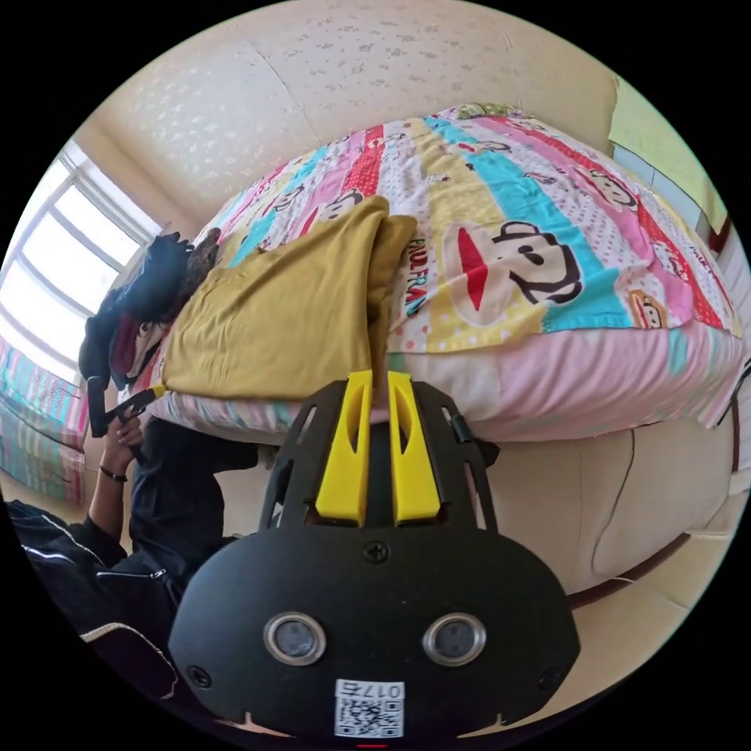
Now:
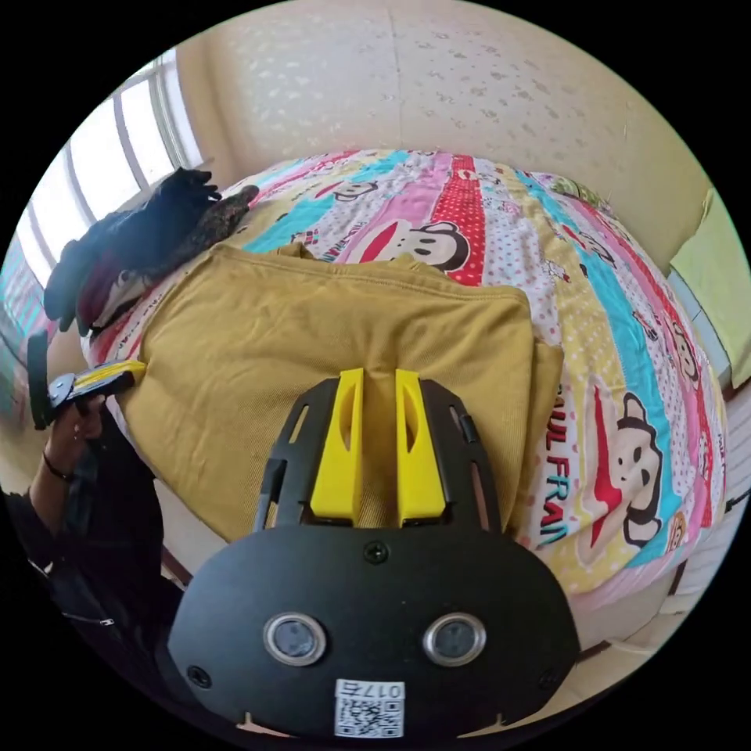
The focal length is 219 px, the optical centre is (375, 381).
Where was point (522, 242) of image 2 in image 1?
[405, 173]
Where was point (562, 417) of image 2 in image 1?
[423, 250]
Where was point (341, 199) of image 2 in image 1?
[279, 209]
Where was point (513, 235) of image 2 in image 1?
[399, 172]
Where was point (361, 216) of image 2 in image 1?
[295, 214]
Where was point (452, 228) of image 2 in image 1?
[353, 191]
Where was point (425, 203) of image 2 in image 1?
[337, 183]
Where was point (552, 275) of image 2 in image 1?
[429, 182]
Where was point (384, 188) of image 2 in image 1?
[309, 186]
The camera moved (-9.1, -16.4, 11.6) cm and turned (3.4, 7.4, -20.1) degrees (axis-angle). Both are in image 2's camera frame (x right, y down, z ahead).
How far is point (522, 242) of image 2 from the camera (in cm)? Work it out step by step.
Same point in image 1: (405, 173)
Lens distortion: too large to triangulate
Depth ≈ 30.3 cm
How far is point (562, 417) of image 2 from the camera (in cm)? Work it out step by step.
Same point in image 1: (423, 250)
Lens distortion: too large to triangulate
Depth ≈ 15.8 cm
